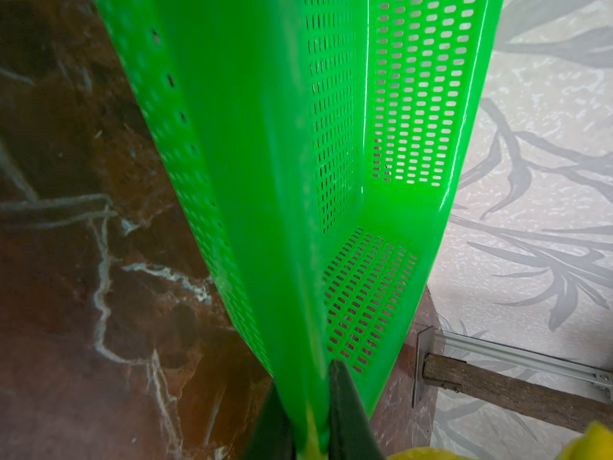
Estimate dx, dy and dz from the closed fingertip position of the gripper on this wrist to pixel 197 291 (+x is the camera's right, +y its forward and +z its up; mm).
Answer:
(-70, 67, 14)

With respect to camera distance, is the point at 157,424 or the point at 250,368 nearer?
the point at 157,424

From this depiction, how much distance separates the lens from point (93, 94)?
0.120 meters

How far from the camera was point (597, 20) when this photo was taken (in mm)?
225

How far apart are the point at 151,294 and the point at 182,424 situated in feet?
0.260

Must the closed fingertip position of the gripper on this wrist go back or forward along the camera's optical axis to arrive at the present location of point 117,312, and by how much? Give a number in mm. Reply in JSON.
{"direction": "forward", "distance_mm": 35}

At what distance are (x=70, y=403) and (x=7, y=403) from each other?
0.020 metres

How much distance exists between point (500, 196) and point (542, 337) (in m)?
0.502

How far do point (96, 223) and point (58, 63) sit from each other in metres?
0.065

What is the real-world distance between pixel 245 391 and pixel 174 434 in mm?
51

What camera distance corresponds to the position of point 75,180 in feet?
0.382

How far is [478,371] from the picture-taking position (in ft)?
1.739

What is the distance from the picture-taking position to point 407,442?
1.718 ft

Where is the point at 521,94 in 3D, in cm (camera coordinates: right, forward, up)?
(24.6, 28.8, 14.6)

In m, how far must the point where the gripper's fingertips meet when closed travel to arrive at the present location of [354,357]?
0.076

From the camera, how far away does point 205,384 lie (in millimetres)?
169

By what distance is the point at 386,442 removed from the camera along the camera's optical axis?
430 mm

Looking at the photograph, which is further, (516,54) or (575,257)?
(575,257)

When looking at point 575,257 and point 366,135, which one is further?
point 575,257

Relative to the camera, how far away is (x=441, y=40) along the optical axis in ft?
0.637

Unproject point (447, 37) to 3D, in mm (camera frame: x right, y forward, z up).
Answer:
(107, 192, 136)

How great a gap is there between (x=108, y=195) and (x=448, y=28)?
246 mm

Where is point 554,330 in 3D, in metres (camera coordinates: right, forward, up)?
(0.595, 0.605, -0.224)

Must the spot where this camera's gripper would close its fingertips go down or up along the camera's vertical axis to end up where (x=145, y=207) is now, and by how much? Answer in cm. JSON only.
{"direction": "up", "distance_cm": 6.1}

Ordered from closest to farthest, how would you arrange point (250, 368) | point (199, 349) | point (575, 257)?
point (199, 349) < point (250, 368) < point (575, 257)

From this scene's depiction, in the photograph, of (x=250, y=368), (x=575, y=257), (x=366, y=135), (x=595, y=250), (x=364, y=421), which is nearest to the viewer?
(x=364, y=421)

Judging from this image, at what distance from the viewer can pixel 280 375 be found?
62 millimetres
